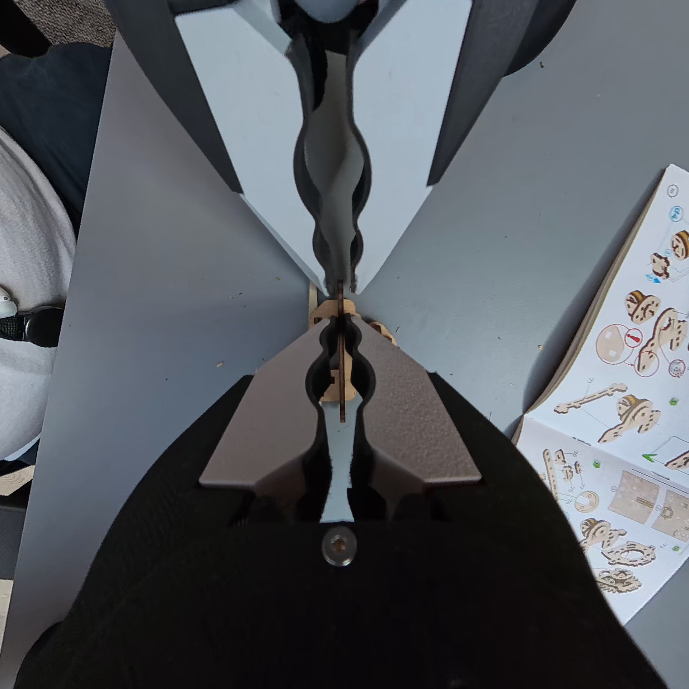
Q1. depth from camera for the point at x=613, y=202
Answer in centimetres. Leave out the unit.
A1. 15.4

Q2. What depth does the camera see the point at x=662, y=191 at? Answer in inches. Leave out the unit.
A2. 6.0

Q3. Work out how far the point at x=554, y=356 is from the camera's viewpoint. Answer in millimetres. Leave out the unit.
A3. 169

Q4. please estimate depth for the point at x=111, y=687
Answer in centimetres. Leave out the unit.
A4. 3.7

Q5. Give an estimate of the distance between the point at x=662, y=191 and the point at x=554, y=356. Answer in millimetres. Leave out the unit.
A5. 99

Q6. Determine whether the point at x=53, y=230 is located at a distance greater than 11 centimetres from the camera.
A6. yep

